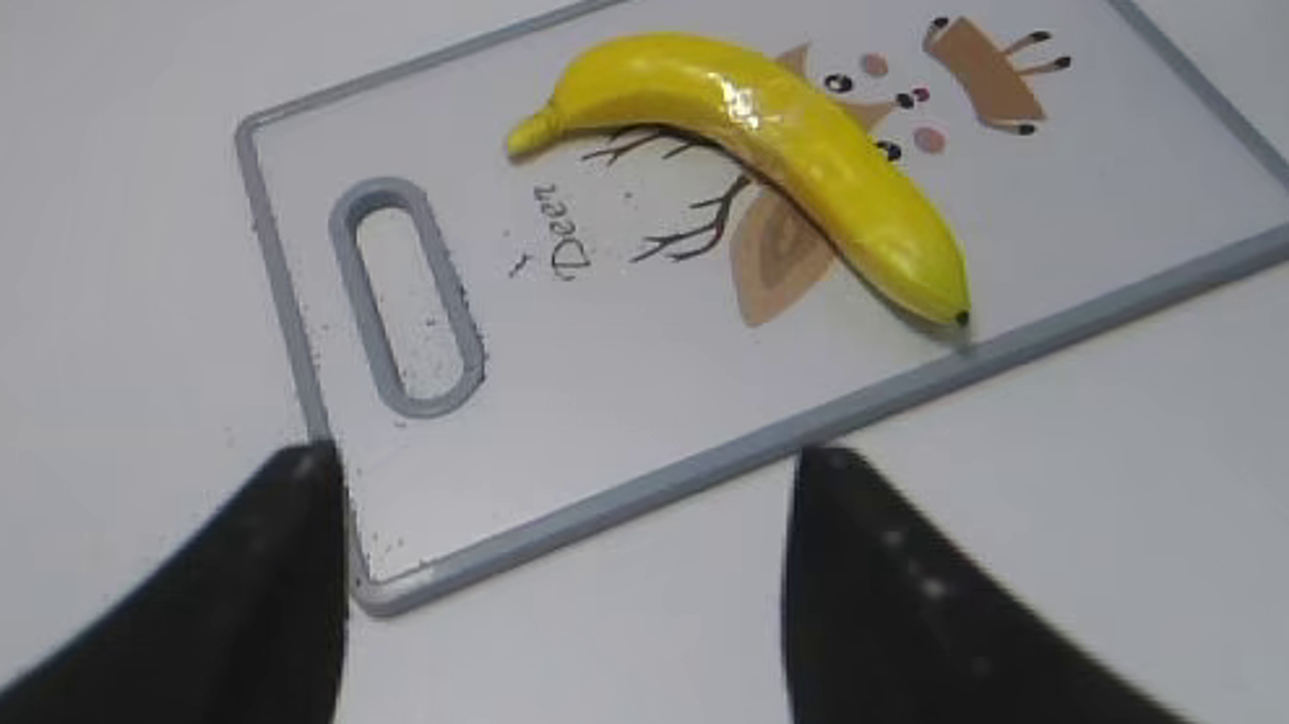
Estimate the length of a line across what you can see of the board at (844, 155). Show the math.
Actual span ~ 35.6 cm
Endpoints: (296, 375), (1157, 31)
Span in pixels = sqrt((1157 - 296)**2 + (375 - 31)**2) = 927 px
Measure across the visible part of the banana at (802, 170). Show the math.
Actual span ~ 15.9 cm
Endpoints: (563, 76), (948, 228)
Span in pixels = sqrt((948 - 563)**2 + (228 - 76)**2) = 414 px
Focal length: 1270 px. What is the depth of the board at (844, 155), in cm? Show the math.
Depth = focal length * actual span / span in pixels = 1270 * 35.6 / 927 = 48.8 cm
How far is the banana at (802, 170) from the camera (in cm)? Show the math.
Depth = focal length * actual span / span in pixels = 1270 * 15.9 / 414 = 48.8 cm
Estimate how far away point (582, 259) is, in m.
0.481
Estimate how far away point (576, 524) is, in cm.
41.8
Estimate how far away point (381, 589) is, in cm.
41.3
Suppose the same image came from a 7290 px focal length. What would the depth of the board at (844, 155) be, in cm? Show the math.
Depth = focal length * actual span / span in pixels = 7290 * 35.6 / 927 = 280.0 cm
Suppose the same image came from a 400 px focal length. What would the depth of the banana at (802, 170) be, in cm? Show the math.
Depth = focal length * actual span / span in pixels = 400 * 15.9 / 414 = 15.4 cm
